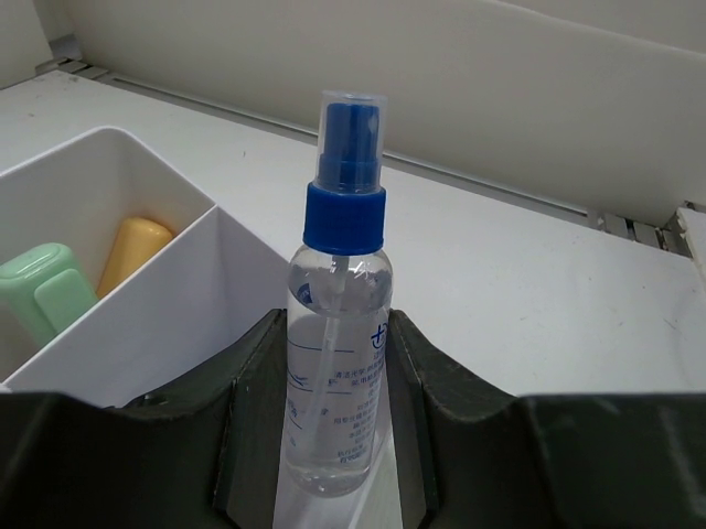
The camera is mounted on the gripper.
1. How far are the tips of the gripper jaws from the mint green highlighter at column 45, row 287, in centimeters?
Estimated at 9.1cm.
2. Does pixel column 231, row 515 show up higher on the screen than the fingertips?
No.
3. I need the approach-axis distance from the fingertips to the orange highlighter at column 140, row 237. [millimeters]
Approx. 46mm.
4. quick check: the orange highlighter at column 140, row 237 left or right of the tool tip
My answer: left.
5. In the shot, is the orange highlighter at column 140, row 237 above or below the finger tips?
The orange highlighter at column 140, row 237 appears above the finger tips in the shot.
